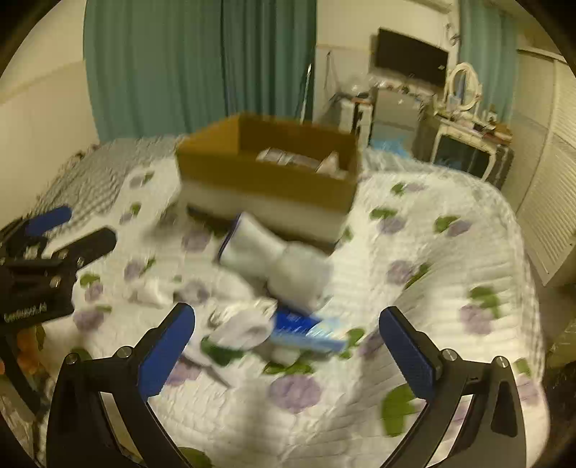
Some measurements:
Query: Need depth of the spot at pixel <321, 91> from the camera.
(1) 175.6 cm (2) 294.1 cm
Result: 1
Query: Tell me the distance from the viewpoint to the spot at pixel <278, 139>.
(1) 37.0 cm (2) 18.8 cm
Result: 1
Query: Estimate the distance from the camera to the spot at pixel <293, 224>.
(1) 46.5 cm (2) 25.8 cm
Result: 2
